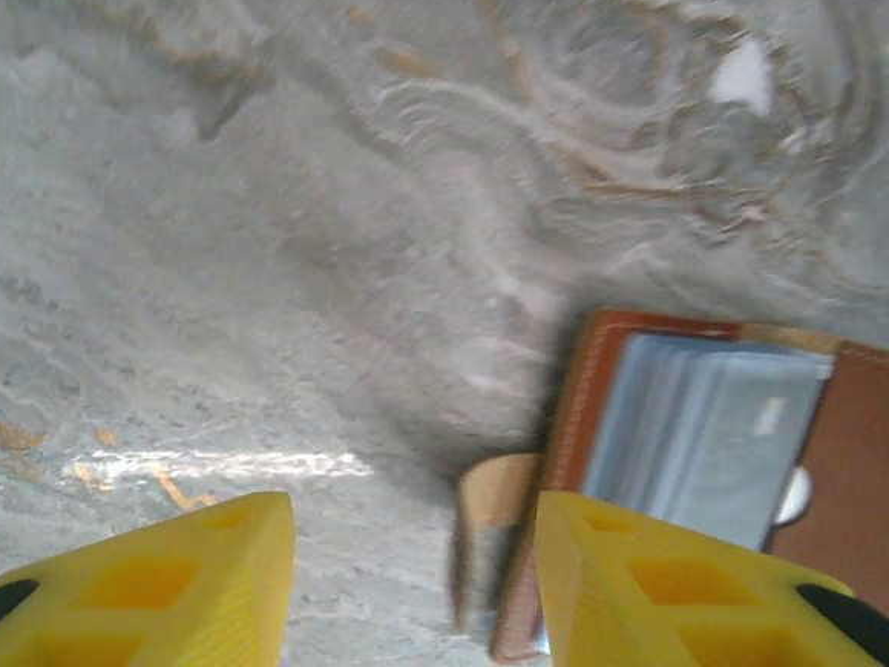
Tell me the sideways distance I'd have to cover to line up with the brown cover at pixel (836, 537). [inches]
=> 5.2 in right.
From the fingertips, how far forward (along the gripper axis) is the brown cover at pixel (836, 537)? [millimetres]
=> Approx. 69 mm.
